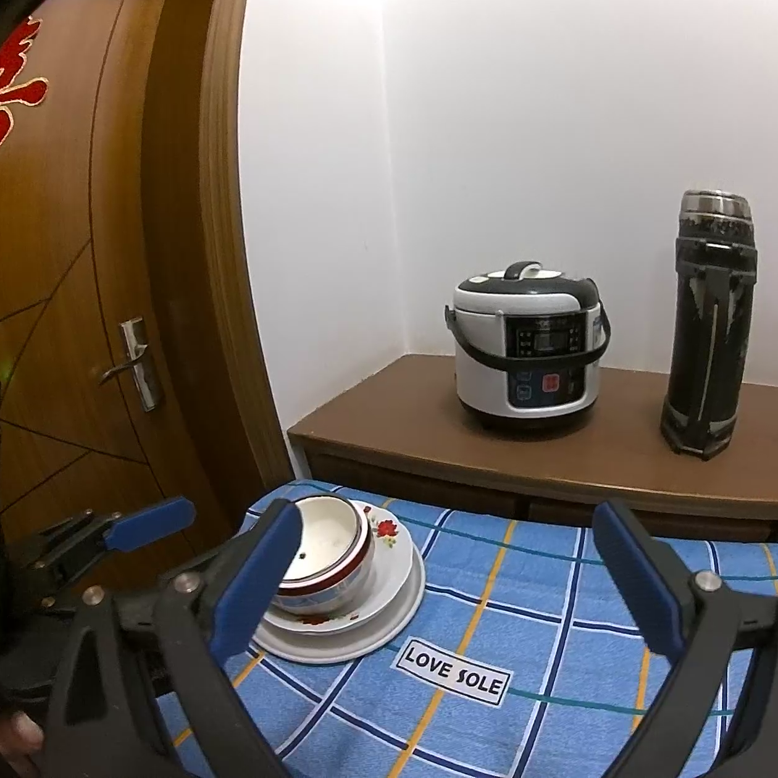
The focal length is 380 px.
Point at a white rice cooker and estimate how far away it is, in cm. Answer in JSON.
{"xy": [530, 330], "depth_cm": 43.4}
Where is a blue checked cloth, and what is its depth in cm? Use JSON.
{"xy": [554, 623], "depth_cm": 28.2}
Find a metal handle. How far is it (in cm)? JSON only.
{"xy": [139, 361], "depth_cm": 46.4}
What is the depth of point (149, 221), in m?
0.41
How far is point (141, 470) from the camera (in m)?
0.48
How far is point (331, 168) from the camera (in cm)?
55.8
